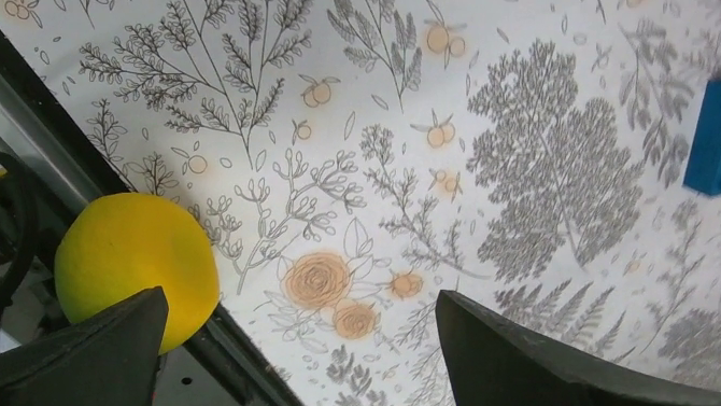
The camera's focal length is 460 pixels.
The left-right offset of the lemon at (x=133, y=247) with respect to the end effector is 6.5 cm to the left.
Depth-wise, along the approach, the lemon at (x=133, y=247) lies in front of the fingers by 3.3 cm.
